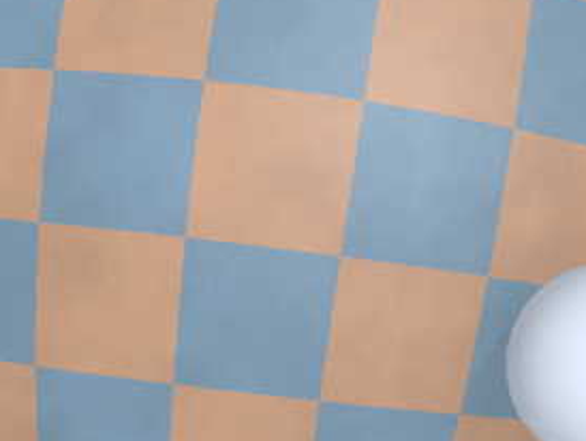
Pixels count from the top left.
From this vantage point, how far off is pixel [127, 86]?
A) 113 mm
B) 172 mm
B
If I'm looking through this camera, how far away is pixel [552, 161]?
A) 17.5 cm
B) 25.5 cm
A
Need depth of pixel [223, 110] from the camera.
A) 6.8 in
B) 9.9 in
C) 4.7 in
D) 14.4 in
A
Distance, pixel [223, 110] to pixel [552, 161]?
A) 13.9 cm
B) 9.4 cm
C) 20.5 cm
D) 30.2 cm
B
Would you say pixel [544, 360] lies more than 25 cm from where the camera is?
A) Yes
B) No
B
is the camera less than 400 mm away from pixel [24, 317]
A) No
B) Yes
B
